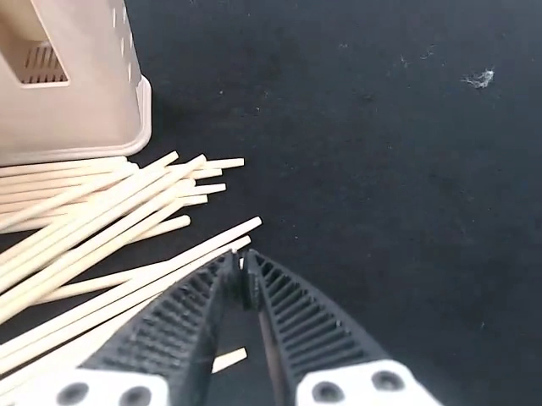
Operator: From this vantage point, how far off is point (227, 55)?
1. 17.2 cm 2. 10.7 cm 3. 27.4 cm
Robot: 3
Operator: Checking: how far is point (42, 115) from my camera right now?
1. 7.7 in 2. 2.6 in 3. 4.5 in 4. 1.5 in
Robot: 1
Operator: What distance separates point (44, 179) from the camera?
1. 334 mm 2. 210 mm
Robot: 2
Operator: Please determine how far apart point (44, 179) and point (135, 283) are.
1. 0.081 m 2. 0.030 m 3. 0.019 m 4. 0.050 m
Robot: 1
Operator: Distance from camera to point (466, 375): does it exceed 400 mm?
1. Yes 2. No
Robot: 2
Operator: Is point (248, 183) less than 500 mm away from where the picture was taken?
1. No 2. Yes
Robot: 2
